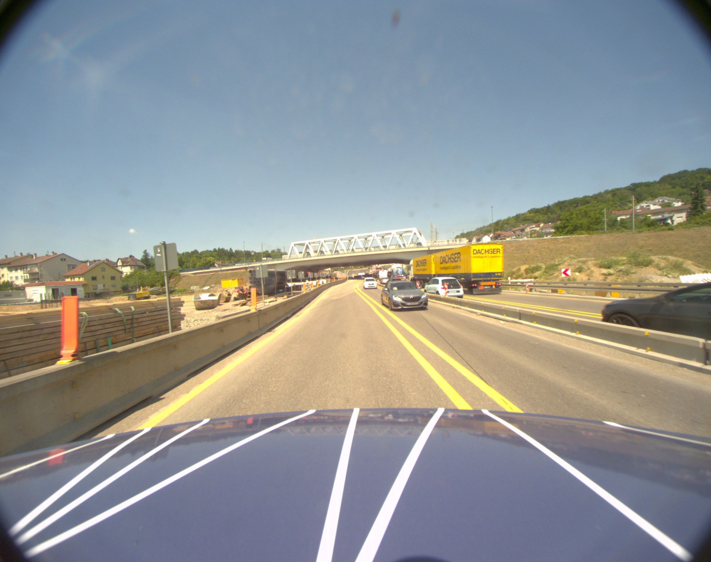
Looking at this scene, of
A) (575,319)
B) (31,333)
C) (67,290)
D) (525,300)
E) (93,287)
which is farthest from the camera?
(93,287)

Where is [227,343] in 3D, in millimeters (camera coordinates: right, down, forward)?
(-3045, 1413, 5887)

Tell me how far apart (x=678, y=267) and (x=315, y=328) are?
37.5m

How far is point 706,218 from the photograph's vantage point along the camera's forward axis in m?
50.9

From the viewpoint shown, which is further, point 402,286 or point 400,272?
point 400,272

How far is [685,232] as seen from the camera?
4124 cm

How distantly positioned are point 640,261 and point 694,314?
110ft

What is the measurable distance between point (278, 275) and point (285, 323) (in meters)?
16.4

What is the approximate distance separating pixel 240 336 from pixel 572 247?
2306 inches

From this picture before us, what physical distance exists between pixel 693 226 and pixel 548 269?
1341 inches

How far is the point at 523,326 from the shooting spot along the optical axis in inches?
295

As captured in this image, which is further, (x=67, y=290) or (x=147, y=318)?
(x=67, y=290)

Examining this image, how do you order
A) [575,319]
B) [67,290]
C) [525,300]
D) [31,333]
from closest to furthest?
1. [31,333]
2. [575,319]
3. [525,300]
4. [67,290]

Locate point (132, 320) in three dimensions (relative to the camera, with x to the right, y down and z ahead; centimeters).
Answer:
(-609, 100, 677)

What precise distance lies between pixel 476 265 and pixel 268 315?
49.9 ft

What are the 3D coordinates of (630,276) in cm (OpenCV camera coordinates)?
(2840, -76, 2595)

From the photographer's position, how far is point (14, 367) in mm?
4577

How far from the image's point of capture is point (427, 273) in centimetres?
2901

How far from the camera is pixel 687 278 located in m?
20.3

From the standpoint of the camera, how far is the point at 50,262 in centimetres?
7894

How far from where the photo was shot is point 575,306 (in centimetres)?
1162

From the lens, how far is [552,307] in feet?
38.6

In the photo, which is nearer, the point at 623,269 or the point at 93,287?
the point at 623,269
